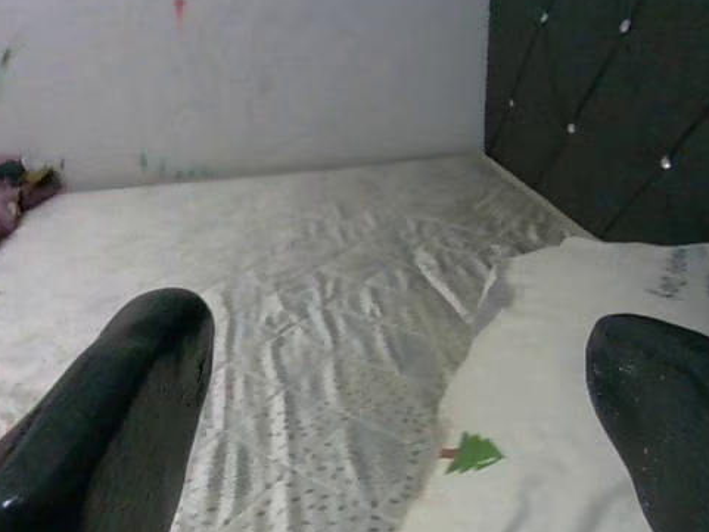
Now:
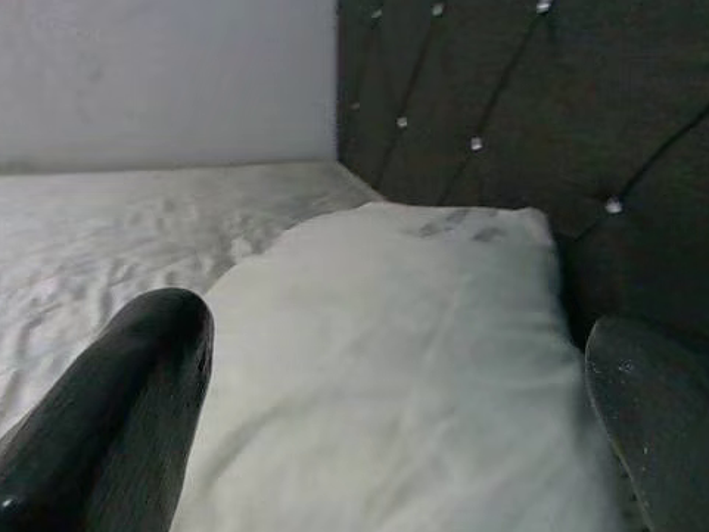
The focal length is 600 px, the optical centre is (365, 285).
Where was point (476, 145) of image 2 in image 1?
[666, 164]
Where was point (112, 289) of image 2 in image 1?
[329, 307]
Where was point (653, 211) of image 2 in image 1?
out of view
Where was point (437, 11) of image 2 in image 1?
[624, 27]
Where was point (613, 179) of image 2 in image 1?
out of view
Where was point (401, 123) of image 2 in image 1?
[571, 130]
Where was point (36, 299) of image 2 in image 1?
[269, 319]
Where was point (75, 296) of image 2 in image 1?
[301, 316]
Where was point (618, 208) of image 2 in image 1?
out of view
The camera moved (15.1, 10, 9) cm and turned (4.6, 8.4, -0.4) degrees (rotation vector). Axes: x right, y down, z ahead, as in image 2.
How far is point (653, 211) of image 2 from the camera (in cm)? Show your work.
Match in image 1: out of view, so can't triangulate
Depth ≈ 55.1 cm
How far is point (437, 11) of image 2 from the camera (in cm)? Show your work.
Match in image 1: (624, 27)
Lens distortion: small
Corrected for the turn = (624, 27) rotated by (-4.6, -8.4, 0.4) degrees = (521, 95)
Disparity in x = 521 − 437 = 84 px
Pixels from centre = 521 − 365 = 156 px
Depth = (focal length × move right − pixels from centre × move ahead) / disparity = (600 × 15.1 − 156 × 9) / 84 = (9060 − 1404) / 84 = 7656 / 84 = 91.1 cm
